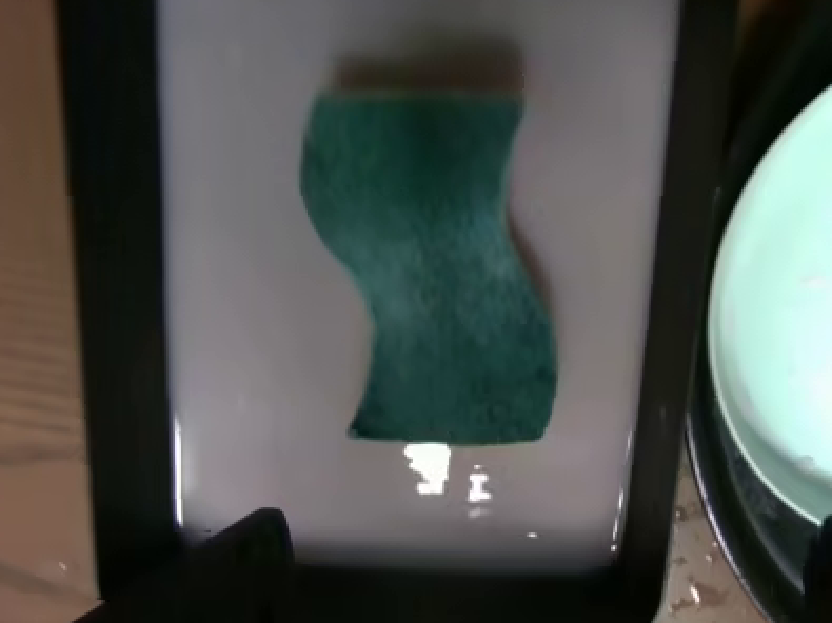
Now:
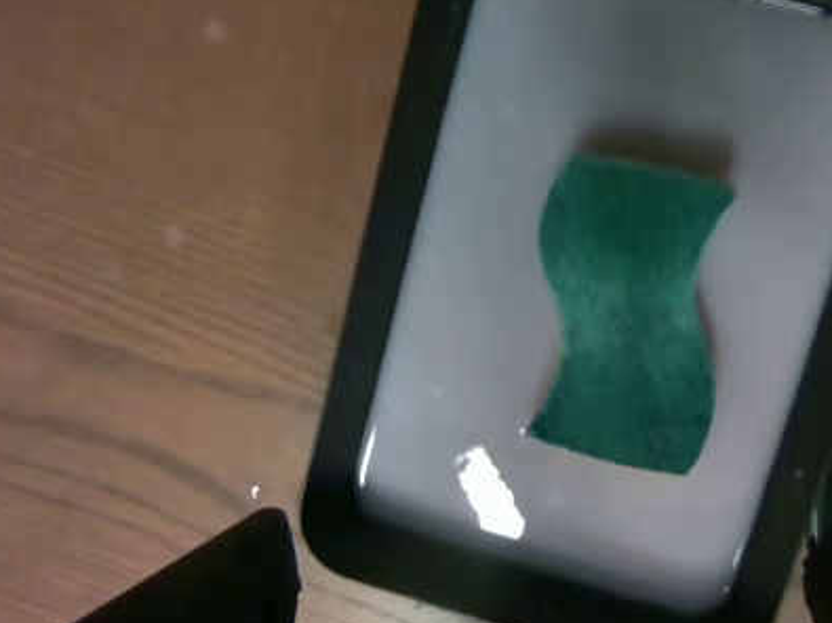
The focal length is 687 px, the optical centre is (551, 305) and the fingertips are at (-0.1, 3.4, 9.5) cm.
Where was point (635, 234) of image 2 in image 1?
[415, 179]
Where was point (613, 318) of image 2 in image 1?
[414, 282]
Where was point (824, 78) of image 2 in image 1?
out of view
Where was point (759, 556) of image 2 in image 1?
[642, 504]
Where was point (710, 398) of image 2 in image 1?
[551, 348]
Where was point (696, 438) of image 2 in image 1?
[543, 396]
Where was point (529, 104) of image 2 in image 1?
[259, 41]
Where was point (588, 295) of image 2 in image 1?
[381, 262]
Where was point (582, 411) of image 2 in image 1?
[406, 395]
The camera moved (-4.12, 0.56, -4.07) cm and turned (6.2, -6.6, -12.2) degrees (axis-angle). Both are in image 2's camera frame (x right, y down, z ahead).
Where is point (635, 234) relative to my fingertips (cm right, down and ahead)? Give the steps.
Same point in image 1: (415, 179)
Lens distortion: small
Without the rotation = (415, 179) rotated by (-6.2, 6.6, 12.2) degrees = (518, 239)
Disparity in x = 518 - 635 = -117 px
Pixels from centre = 518 - 551 = -33 px
Depth = (focal length · move right - pixels from centre · move ahead) / disparity = (687 · (-4.12) - (-33) · (-4.07)) / (-117) = (-2830.44 - 134.31) / (-117) = -2964.75 / (-117) = 25.3 cm
Right of the camera = (x - centre x) · depth / focal length = (635 - 551) · 25.3 / 687 = 3.1 cm
Down from the camera = (y - centre y) · depth / focal length = (234 - 305) · 25.3 / 687 = -2.6 cm
From the fingertips = (right, down, depth) - fingertips = (3.1, -2.6, 25.3) - (-0.1, 3.4, 9.5) = (3.2, -6.0, 15.8) cm
Between the fingers? no
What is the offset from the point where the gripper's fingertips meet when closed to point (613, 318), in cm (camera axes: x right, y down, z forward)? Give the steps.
Same point in image 1: (414, 282)
Lens distortion: small
Without the rotation = (414, 282) rotated by (-6.2, 6.6, 12.2) degrees = (494, 336)
Disparity in x = 494 - 613 = -119 px
Pixels from centre = 494 - 551 = -57 px
Depth = (focal length · move right - pixels from centre · move ahead) / disparity = (687 · (-4.12) - (-57) · (-4.07)) / (-119) = (-2830.44 - 231.99) / (-119) = -3062.43 / (-119) = 25.7 cm
Right of the camera = (x - centre x) · depth / focal length = (613 - 551) · 25.7 / 687 = 2.3 cm
Down from the camera = (y - centre y) · depth / focal length = (318 - 305) · 25.7 / 687 = 0.5 cm
From the fingertips = (right, down, depth) - fingertips = (2.3, 0.5, 25.7) - (-0.1, 3.4, 9.5) = (2.4, -2.9, 16.2) cm
Between the fingers? no
